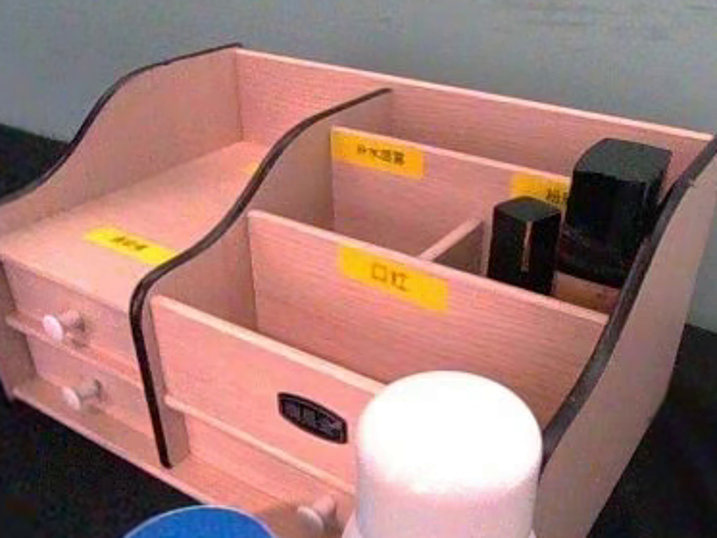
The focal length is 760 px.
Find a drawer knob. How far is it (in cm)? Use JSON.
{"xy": [79, 396], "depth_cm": 34.2}
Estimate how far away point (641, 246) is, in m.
0.251
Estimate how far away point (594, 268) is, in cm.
26.4
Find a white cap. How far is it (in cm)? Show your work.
Position in the image: (450, 444)
Edge pixels: (358, 476), (537, 476)
Span in the image = 537 - 358 = 179 px
True span ~ 3.0 cm
Depth = focal length * true span / span in the image = 760 * 3.0 / 179 = 12.7 cm
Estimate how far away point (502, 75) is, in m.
0.450
